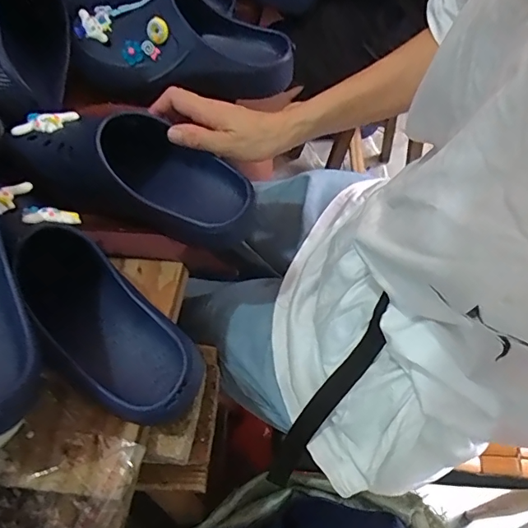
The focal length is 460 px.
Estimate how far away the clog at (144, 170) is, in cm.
44.2
